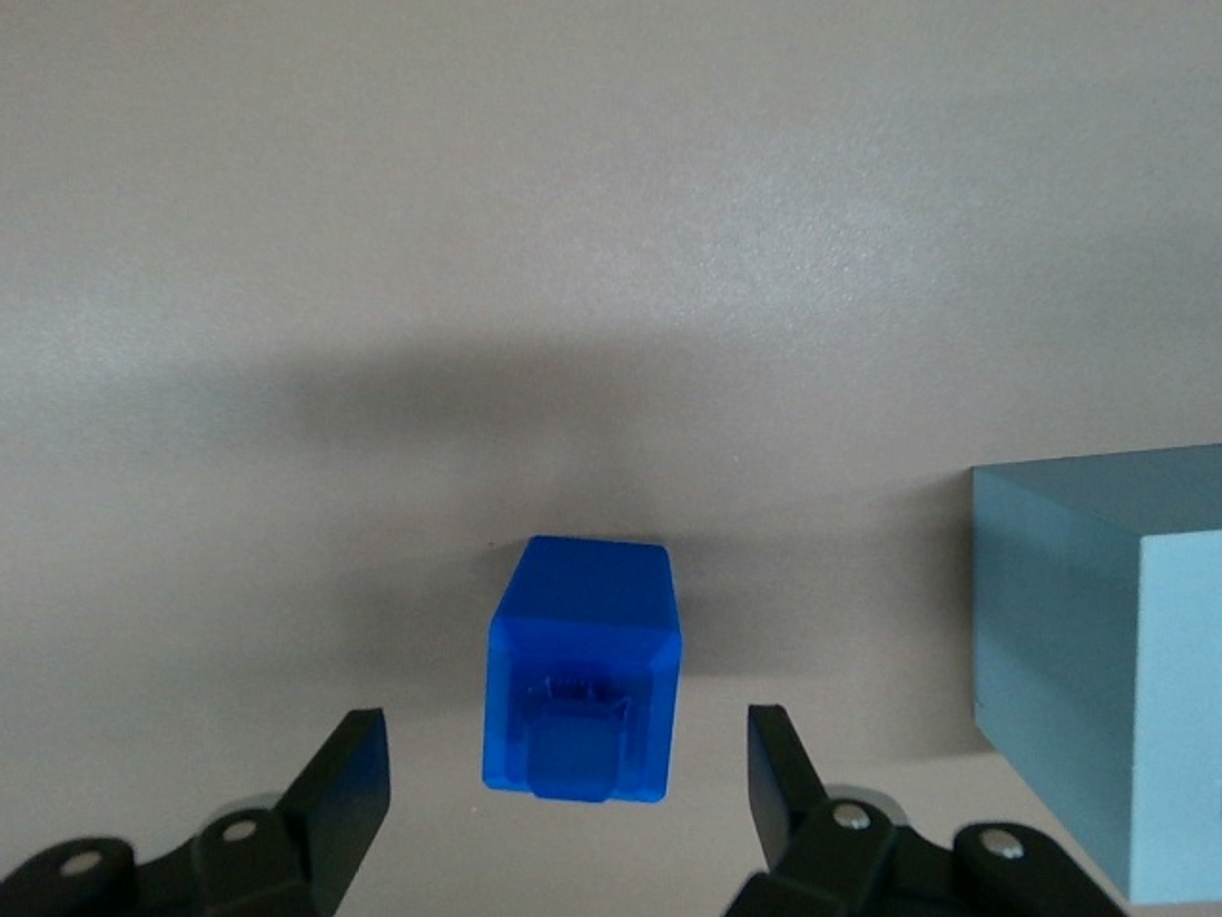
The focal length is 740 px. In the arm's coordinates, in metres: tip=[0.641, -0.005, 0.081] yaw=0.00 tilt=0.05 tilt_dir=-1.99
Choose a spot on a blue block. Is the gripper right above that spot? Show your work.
Blue block: pixel (585, 690)
Spot straight below the gripper: (577, 687)
Offset right in the picture ≈ 0.001 m
Offset up in the picture ≈ -0.002 m
Picture right, in the arm's axes = (cos(yaw), sin(yaw)) = (cos(0.00), sin(0.00)) = (1.000, 0.000)
Picture up, in the arm's axes = (-sin(yaw), cos(yaw)) = (0.000, 1.000)
Move = offset right × picture right + offset up × picture up = 0.001 × (1.000, 0.000) + (-0.002) × (0.000, 1.000) = (0.001, -0.002) m
Target = tip + move = (0.641, -0.005) + (0.001, -0.002) = (0.642, -0.007) m
Length of the move = √(0.001² + (-0.002)²) = 0.002 m
Lined up (within 0.02 m)? 0.002 < 0.02, so yes
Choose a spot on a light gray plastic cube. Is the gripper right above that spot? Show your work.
Light gray plastic cube: pixel (1110, 658)
Spot straight below the gripper: (577, 687)
Offset right in the picture ≈ 0.123 m
Offset up in the picture ≈ 0.002 m
Picture right, in the arm's axes = (cos(yaw), sin(yaw)) = (cos(0.00), sin(0.00)) = (1.000, 0.000)
Picture up, in the arm's axes = (-sin(yaw), cos(yaw)) = (0.000, 1.000)
Move = offset right × picture right + offset up × picture up = 0.123 × (1.000, 0.000) + 0.002 × (0.000, 1.000) = (0.123, 0.002) m
Target = tip + move = (0.641, -0.005) + (0.123, 0.002) = (0.764, -0.003) m
Length of the move = √(0.123² + 0.002²) = 0.123 m
Lined up (within 0.02 m)? 0.123 ≥ 0.02, so no
